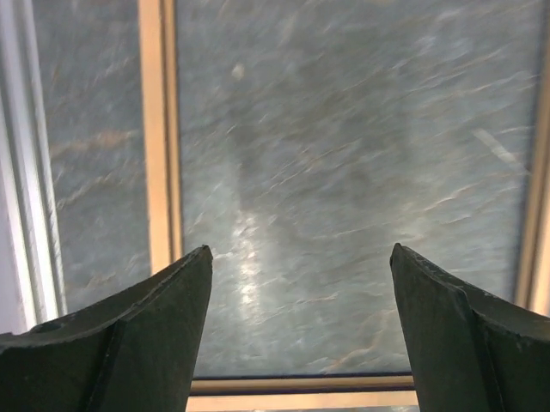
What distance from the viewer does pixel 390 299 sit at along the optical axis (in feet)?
1.062

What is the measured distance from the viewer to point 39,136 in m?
0.305

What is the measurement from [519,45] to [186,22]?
26.4 cm

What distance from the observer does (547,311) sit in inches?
12.77

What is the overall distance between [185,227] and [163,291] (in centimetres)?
22.0

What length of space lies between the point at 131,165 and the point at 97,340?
0.257 m

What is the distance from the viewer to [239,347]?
0.333 meters

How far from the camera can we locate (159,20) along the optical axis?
27.3cm

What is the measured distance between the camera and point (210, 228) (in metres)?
0.314

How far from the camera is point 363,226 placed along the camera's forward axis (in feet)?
1.025

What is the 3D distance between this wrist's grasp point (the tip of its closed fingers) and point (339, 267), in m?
0.179

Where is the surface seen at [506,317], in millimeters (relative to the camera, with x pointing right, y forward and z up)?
(49, 74, -24)

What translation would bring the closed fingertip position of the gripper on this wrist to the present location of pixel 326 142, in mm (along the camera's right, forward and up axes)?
(31, 152, 71)

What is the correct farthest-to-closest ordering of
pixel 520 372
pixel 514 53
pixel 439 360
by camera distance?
pixel 514 53 → pixel 439 360 → pixel 520 372

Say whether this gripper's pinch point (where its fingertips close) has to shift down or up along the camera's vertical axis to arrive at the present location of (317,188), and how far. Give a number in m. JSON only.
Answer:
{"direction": "up", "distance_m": 0.033}

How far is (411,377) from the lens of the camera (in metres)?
0.332

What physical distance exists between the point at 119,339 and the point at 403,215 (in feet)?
0.898

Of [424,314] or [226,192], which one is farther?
[226,192]

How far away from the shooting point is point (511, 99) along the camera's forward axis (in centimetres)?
29.2

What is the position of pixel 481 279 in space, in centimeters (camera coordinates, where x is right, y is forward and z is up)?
(18.7, 32.0, -6.7)

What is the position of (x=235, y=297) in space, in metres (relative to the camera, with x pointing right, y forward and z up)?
(-0.033, 0.325, -0.079)

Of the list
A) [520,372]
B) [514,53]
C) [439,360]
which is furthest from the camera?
[514,53]

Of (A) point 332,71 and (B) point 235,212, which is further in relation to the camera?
(B) point 235,212

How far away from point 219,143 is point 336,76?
10.7 centimetres

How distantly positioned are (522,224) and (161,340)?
32.7 cm

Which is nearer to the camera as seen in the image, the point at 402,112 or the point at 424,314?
the point at 424,314

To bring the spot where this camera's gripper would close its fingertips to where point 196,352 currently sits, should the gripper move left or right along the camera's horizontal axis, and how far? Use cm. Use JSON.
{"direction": "left", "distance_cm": 3.8}
